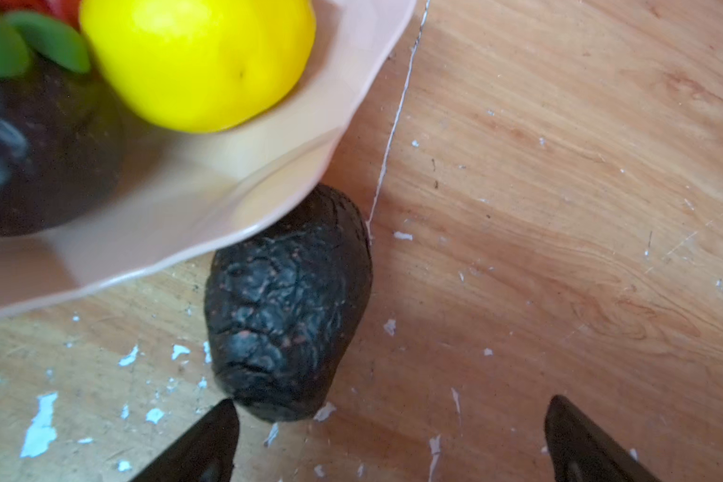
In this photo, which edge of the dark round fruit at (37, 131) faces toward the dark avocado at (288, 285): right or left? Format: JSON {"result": "right"}
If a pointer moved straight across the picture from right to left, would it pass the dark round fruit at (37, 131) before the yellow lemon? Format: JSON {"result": "no"}
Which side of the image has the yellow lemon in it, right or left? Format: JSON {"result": "left"}
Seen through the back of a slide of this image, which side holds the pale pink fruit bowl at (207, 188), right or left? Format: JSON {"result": "right"}
